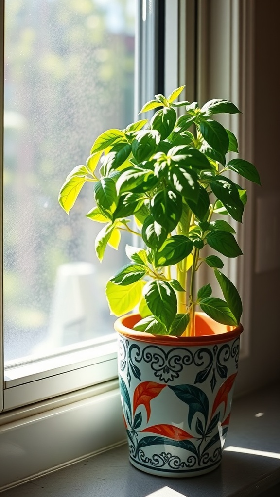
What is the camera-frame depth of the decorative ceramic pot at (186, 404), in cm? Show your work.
Opposite edges: (195, 313), (194, 476)
Actual size across the line of sight ≈ 18.0 cm
Apparent size = √((195 − 194)² + (476 − 313)²) = 163 px
Focal length ≈ 1060 px
Depth = focal length × actual size / apparent size = 1060 × 18.0 / 163 = 117.1 cm
